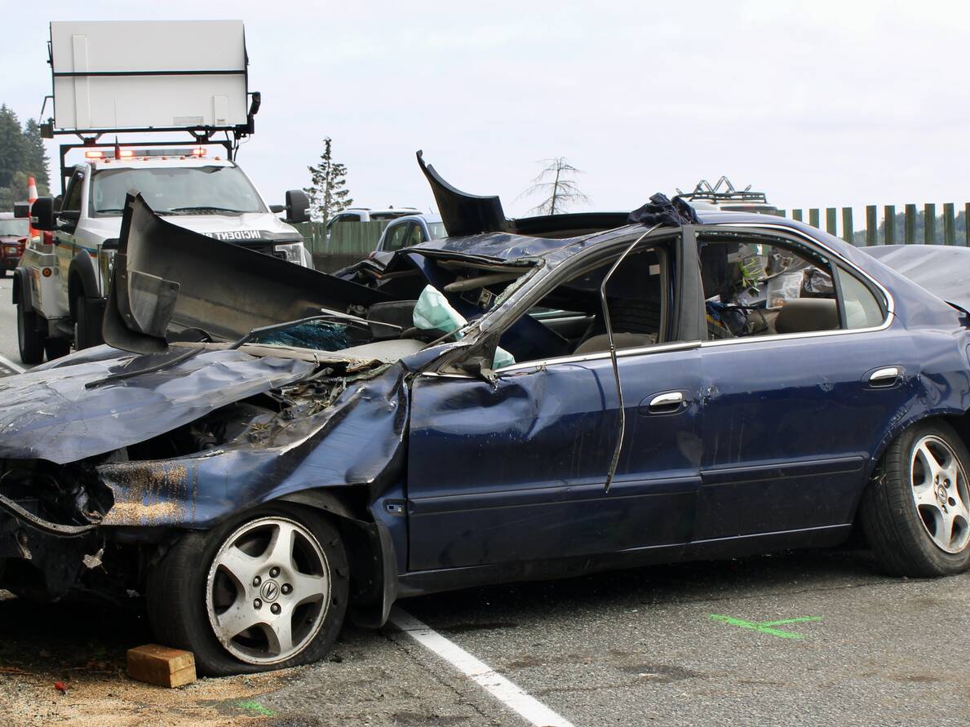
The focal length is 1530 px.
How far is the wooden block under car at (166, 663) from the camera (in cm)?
522.7
